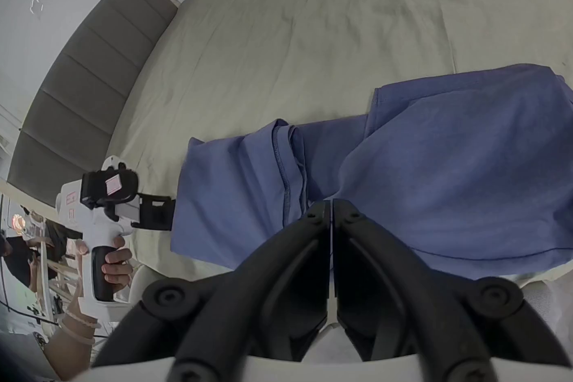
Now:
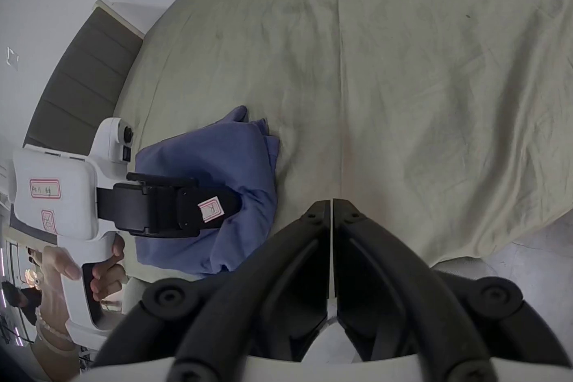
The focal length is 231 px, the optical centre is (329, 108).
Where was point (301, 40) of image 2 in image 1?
[402, 47]
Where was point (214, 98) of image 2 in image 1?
[286, 88]
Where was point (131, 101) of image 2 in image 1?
[162, 70]
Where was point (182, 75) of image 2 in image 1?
[236, 53]
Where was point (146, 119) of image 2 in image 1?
[183, 95]
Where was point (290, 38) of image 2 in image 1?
[387, 41]
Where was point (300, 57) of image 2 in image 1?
[403, 65]
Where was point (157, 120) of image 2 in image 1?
[200, 98]
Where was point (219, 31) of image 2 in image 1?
[286, 14]
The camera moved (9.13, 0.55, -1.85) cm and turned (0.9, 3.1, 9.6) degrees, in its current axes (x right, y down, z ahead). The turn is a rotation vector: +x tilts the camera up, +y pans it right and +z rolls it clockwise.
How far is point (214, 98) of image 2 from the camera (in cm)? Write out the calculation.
Same point in image 1: (286, 88)
Lens distortion: too large to triangulate
Depth by eye: about 30.7 cm
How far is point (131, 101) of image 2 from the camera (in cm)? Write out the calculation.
Same point in image 1: (162, 70)
Lens distortion: too large to triangulate
Depth by eye: about 55.9 cm
